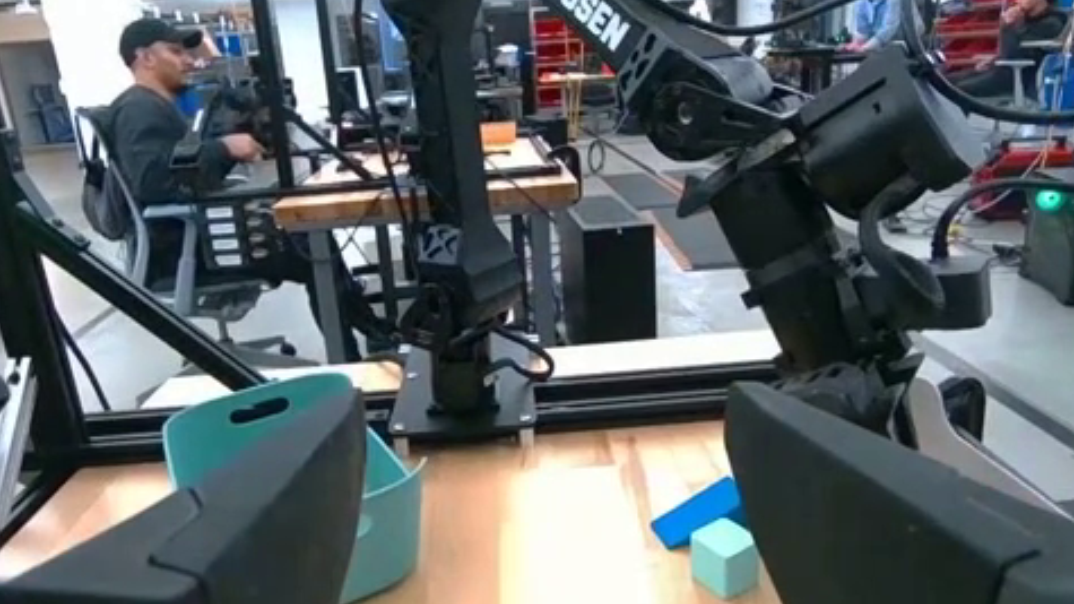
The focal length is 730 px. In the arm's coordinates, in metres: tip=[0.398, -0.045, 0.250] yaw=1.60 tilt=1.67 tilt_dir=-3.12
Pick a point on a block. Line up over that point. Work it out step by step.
Block: pixel (726, 555)
Spot straight below the gripper: below the image
Offset right in the image ≈ 0.109 m
Offset up in the image ≈ 0.268 m
Image right, in the arm's axes = (cos(yaw), sin(yaw)) = (cos(1.60), sin(1.60)) = (-0.029, 1.000)
Image up, in the arm's axes = (-sin(yaw), cos(yaw)) = (-1.000, -0.029)
Move = offset right × image right + offset up × image up = 0.109 × (-0.029, 1.000) + 0.268 × (-1.000, -0.029) = (-0.271, 0.101) m
Target = tip + move = (0.398, -0.045) + (-0.271, 0.101) = (0.127, 0.056) m
Length of the move = √((-0.271)² + 0.101²) = 0.289 m
Lined up before the move (within 0.02 m)? 0.289 ≥ 0.02, so no
